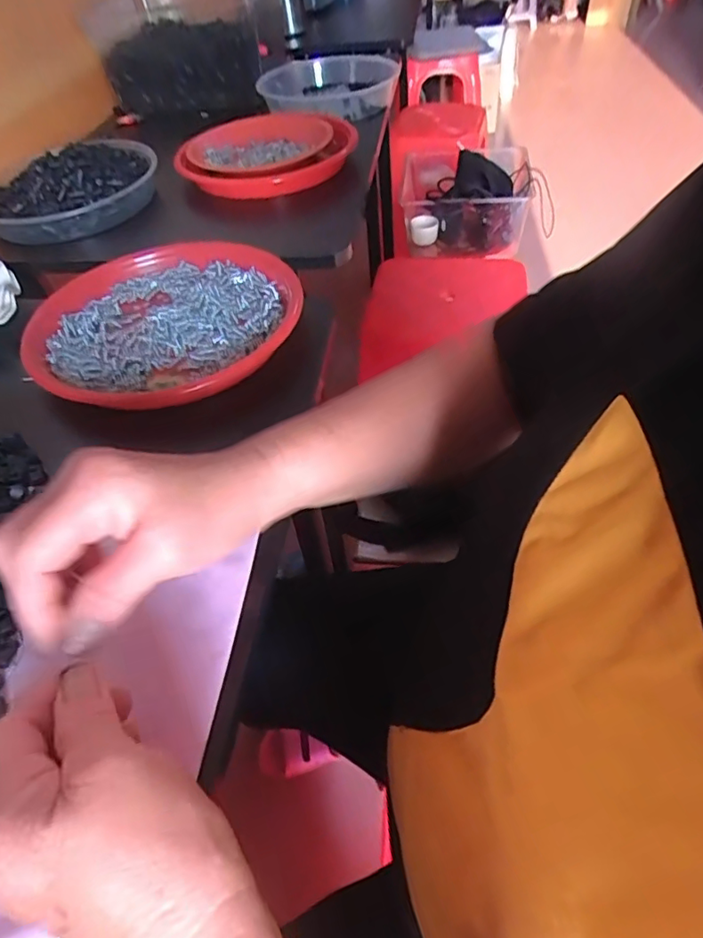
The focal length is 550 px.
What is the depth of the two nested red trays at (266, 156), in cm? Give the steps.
Endpoints: (178, 174), (359, 138)
Real size ≈ 24.6 cm
Apparent size = √((359 - 178)² + (174 - 138)²) = 185 px
Distance = focal length × real size / apparent size = 550 × 24.6 / 185 = 73.1 cm
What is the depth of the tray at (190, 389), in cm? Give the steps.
Endpoints: (19, 358), (303, 295)
Real size ≈ 26.0 cm
Apparent size = √((303 - 19)² + (358 - 295)²) = 291 px
Distance = focal length × real size / apparent size = 550 × 26.0 / 291 = 49.1 cm
